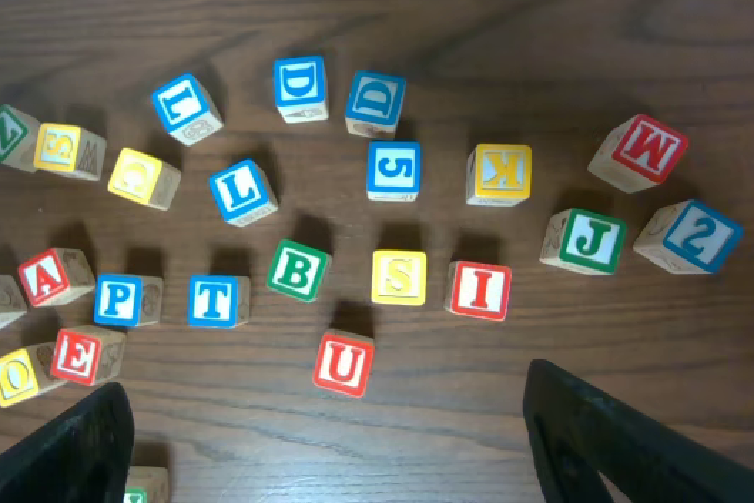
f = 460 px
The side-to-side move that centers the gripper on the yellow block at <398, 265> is 0.047 m to the right.
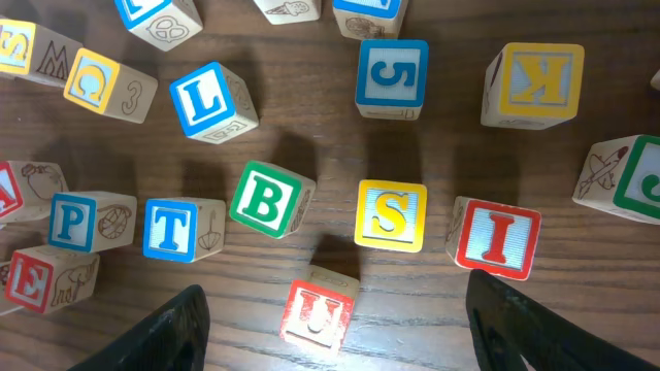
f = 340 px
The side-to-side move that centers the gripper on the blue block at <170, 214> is 0.080 m to the left.
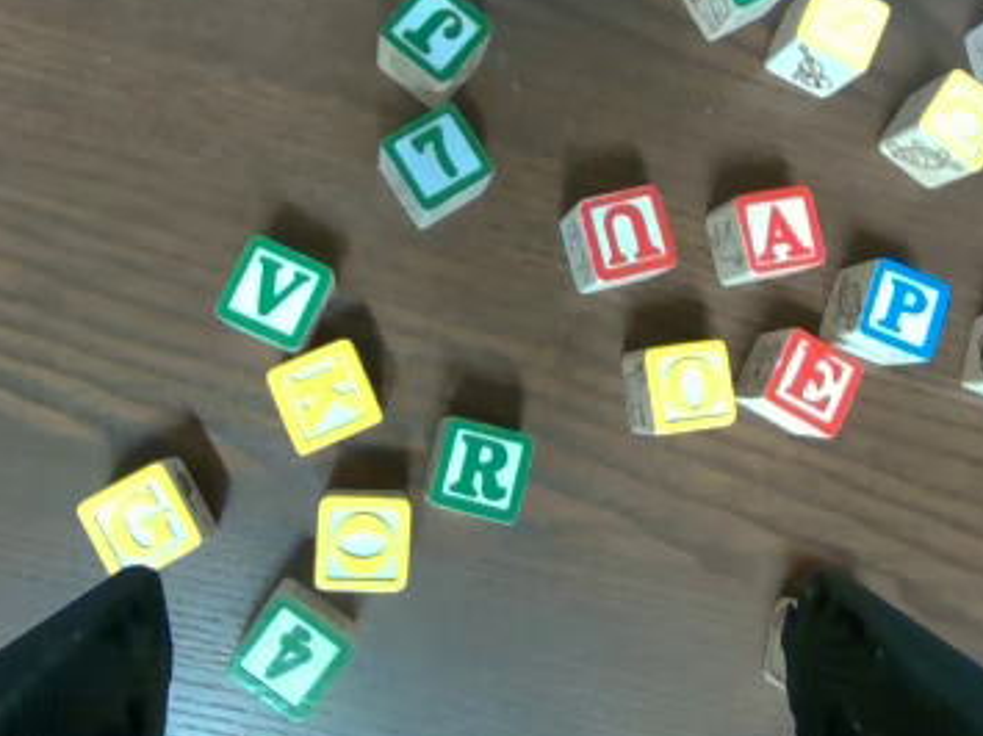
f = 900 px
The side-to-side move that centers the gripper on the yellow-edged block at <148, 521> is 0.102 m to the left.
